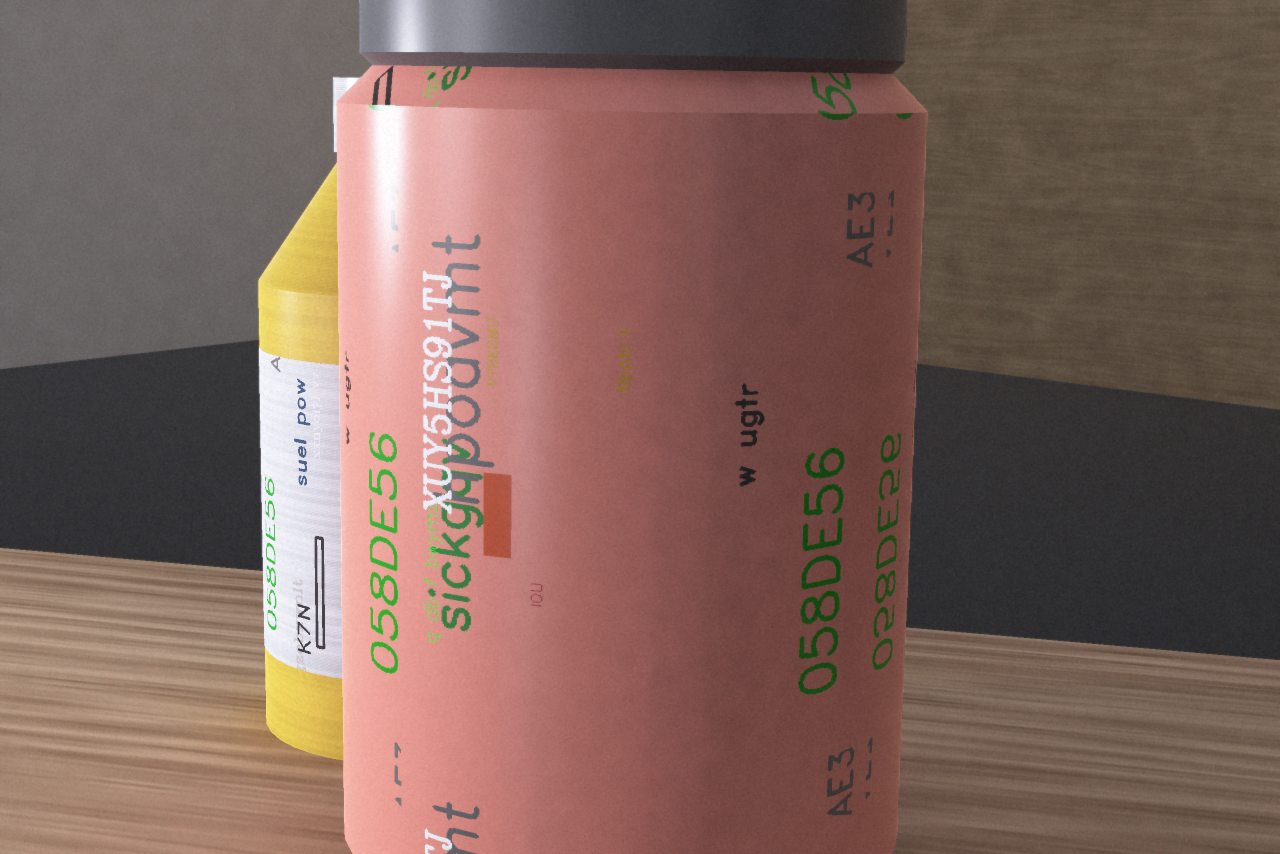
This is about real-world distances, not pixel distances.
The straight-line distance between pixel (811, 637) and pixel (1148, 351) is three hundred eleven centimetres.
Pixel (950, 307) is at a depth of three hundred fifty centimetres.
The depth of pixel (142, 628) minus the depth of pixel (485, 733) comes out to sixteen centimetres.
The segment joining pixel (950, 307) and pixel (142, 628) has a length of three hundred sixteen centimetres.
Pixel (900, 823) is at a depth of thirty-two centimetres.
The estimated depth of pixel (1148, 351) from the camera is three hundred twenty-six centimetres.
